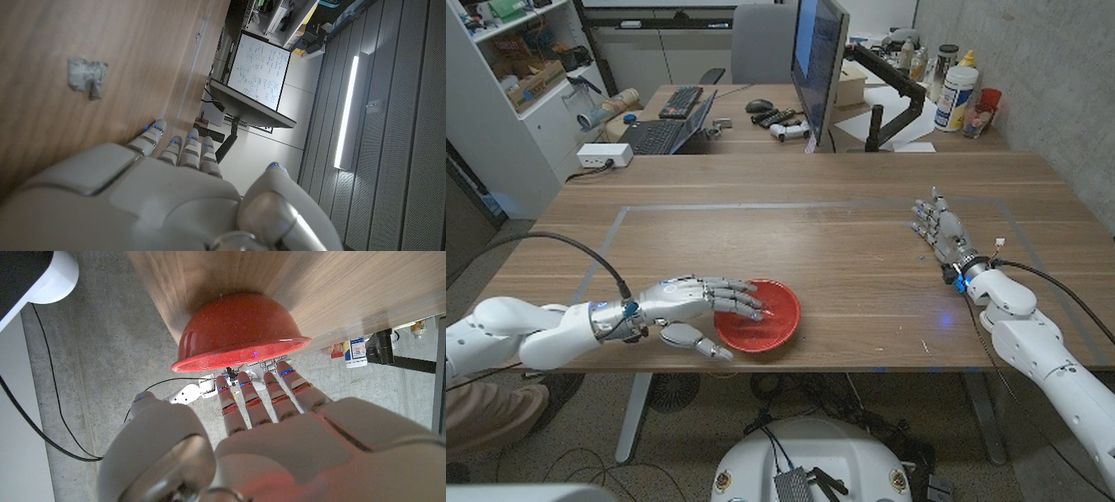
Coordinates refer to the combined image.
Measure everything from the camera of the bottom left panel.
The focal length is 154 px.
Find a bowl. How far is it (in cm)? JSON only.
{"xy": [236, 327], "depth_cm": 12.2}
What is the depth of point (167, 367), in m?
1.007
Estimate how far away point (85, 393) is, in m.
0.934
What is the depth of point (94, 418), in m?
0.946
